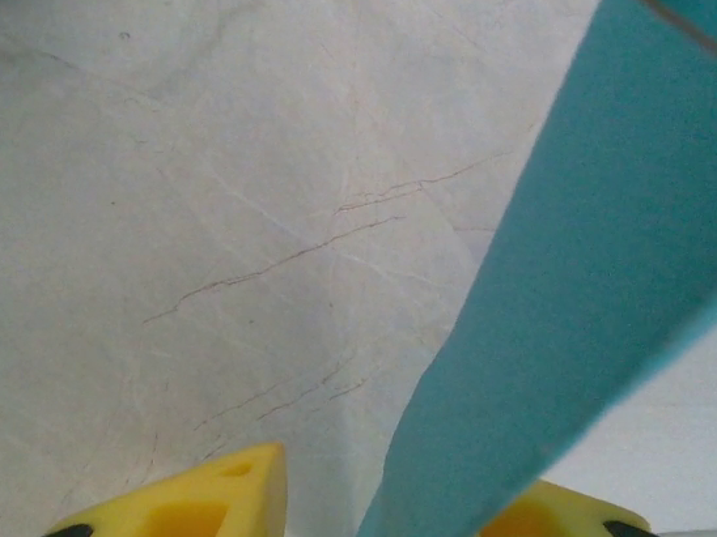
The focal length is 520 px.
Q1. Compute the norm of the vector from the spot at pixel x=143, y=373 to the spot at pixel x=162, y=33. Give it in centimeters. Round it.
A1. 8 centimeters

Q2. The spot at pixel x=162, y=33 — depth in centimeters? Round it.
A2. 11 centimeters

Q3. The spot at pixel x=700, y=427 is how far from the spot at pixel x=590, y=1 in centimeters? Round it.
A3. 18 centimeters

Q4. Depth order question: does the spot at pixel x=5, y=278 come after the spot at pixel x=590, y=1 going away from the camera?
A4. no

Q5. Find the real distance, not the image one, between the spot at pixel x=227, y=9 and the spot at pixel x=5, y=278. Give it in centimeters. Round it.
A5. 8 centimeters

